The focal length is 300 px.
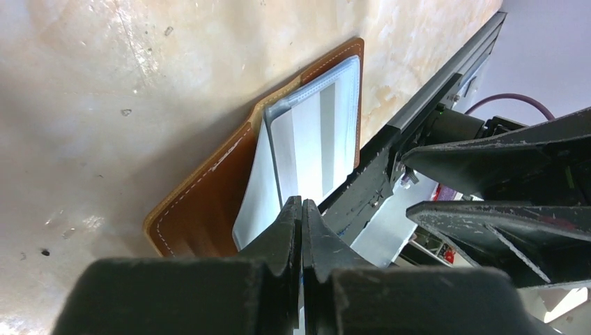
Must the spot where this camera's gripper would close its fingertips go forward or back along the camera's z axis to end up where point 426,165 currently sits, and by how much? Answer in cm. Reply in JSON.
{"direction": "forward", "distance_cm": 2.2}

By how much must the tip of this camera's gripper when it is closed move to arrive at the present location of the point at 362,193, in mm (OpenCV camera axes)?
(65, 8, 172)

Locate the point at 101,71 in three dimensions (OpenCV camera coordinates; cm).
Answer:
(-5.6, -2.7, 8.4)

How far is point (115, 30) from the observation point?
82 millimetres

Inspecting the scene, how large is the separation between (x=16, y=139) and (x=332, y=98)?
0.447 feet

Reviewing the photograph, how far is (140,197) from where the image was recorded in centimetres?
11.3

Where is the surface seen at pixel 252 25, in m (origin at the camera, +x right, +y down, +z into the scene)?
(-0.019, -0.056, 0.118)

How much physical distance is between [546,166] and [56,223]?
22.5cm

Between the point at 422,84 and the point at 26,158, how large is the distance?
338 mm

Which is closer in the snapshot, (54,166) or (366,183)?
(54,166)

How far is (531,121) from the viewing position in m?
0.597

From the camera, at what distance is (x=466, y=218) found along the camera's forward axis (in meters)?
0.140

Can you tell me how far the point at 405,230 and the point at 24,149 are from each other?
714 millimetres

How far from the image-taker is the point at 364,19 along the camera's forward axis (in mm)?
179

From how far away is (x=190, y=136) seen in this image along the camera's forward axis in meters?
0.118

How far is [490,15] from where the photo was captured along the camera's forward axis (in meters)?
0.445

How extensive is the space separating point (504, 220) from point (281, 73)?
12.3 centimetres

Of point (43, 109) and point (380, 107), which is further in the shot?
point (380, 107)

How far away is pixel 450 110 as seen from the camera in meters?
0.381

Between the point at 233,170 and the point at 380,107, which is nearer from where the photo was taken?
the point at 233,170

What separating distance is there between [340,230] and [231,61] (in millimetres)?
238

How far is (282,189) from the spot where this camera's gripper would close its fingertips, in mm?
26

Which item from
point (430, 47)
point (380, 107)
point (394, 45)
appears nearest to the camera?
point (394, 45)

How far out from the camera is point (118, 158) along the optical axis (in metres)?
0.099

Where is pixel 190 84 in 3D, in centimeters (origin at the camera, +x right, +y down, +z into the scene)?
(-3.9, -3.0, 10.8)

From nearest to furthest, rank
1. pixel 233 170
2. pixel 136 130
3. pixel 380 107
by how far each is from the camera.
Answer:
pixel 136 130 < pixel 233 170 < pixel 380 107

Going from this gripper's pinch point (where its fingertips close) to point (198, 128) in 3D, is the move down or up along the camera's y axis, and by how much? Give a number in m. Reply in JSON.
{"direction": "up", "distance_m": 0.035}
